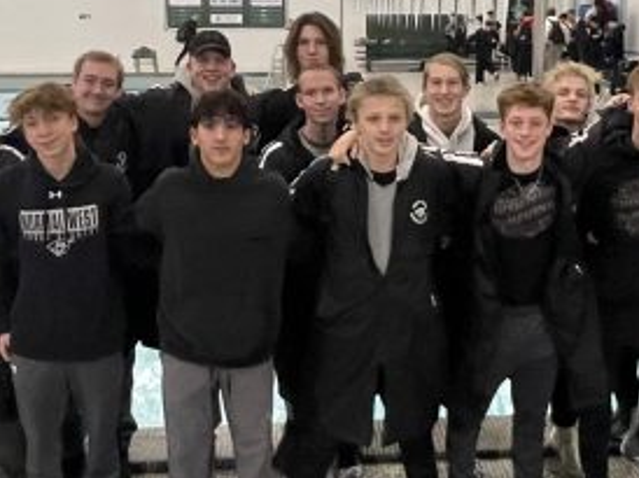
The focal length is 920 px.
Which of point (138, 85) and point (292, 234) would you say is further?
point (138, 85)

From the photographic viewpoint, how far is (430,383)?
2.55 meters

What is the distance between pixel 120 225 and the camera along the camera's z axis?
2.46m

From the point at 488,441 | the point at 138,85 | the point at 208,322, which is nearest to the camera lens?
the point at 208,322

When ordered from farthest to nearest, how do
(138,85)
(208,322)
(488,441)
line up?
(138,85), (488,441), (208,322)

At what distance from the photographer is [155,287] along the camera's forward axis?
2.71 metres

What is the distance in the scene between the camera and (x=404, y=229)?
96.5 inches

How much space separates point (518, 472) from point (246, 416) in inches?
33.4

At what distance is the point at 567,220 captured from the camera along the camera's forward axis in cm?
254

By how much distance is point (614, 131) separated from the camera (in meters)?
2.63

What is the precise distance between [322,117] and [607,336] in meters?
1.06

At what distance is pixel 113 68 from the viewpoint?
117 inches

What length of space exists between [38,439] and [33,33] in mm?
17553

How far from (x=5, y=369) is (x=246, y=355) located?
28.7 inches

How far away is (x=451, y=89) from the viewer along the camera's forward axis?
2.88 m

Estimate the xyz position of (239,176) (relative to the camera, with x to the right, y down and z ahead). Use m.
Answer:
(-0.21, -0.16, 2.39)

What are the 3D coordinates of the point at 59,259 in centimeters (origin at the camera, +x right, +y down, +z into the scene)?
(-68, 5, 244)

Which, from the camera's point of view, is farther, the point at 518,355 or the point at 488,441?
the point at 488,441

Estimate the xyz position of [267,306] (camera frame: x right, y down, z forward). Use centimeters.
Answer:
(-14, 17, 242)

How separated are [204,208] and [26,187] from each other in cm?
47

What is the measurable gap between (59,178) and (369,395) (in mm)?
1000

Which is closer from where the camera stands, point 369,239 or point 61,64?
point 369,239

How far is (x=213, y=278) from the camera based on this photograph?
2376 millimetres
